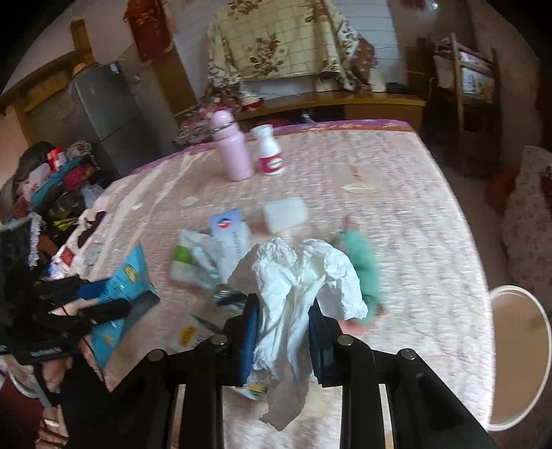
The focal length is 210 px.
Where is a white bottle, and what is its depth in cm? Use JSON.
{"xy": [269, 150], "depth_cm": 41.0}
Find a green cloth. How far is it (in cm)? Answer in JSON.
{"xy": [363, 255], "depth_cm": 20.6}
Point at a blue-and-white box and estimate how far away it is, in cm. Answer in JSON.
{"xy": [230, 230], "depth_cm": 28.9}
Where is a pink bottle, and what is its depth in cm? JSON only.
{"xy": [232, 150], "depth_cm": 41.6}
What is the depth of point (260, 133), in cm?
38.5
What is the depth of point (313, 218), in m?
0.325
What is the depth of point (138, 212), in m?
0.547
